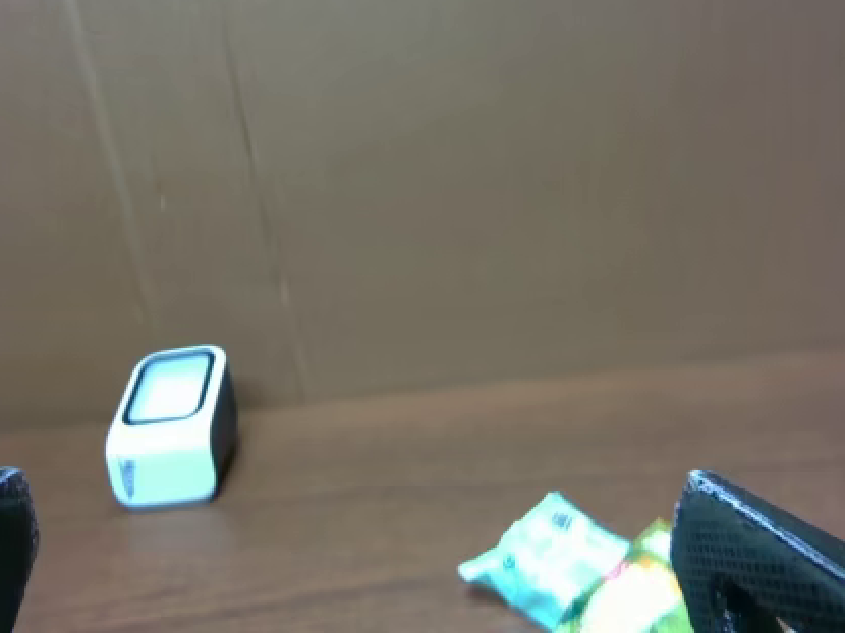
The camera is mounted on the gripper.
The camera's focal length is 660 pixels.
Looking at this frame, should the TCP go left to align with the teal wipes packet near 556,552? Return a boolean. false
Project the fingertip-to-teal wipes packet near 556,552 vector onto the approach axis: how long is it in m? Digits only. 0.202
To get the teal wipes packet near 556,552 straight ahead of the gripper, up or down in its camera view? down
